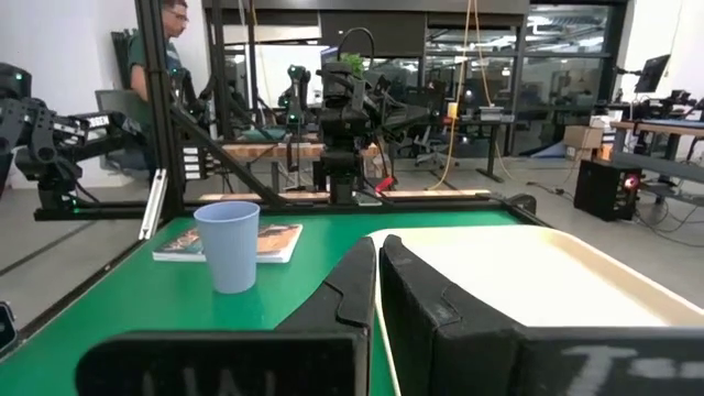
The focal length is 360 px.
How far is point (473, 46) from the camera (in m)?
4.598
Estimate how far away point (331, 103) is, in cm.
68.8
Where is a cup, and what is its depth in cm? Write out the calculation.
Pixel: (238, 248)
Opposite edges: (227, 201), (227, 293)
Size in the image = 293 - 201 = 92 px
True size ≈ 12.3 cm
Depth = focal length * true size / size in the image = 360 * 12.3 / 92 = 48.1 cm
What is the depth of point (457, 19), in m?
4.495
